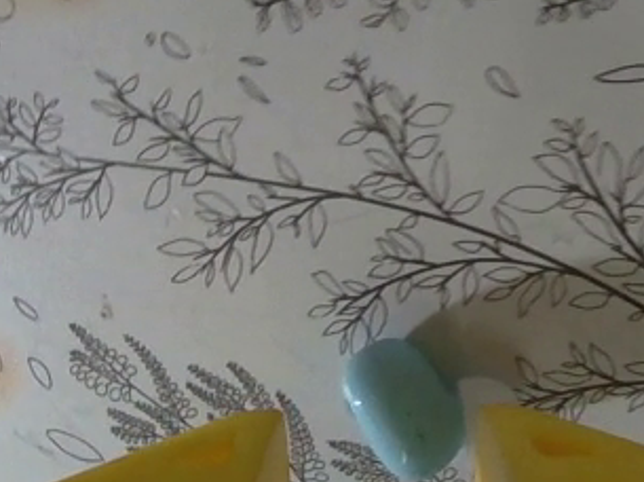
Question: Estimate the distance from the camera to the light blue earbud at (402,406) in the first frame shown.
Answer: I'd estimate 12.1 cm.

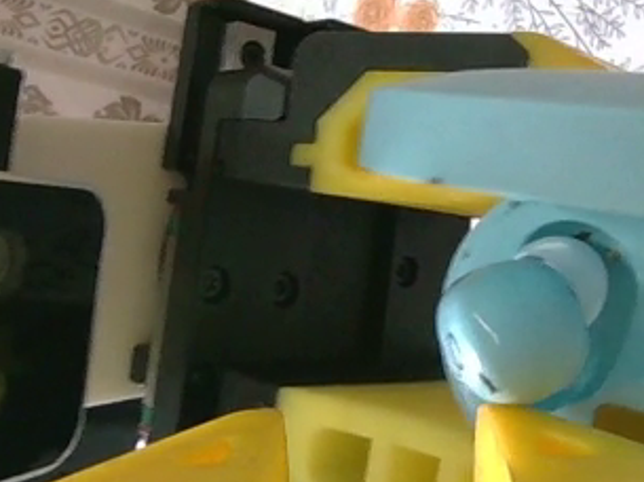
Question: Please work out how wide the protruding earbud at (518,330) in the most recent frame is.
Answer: Approximately 2.0 cm.

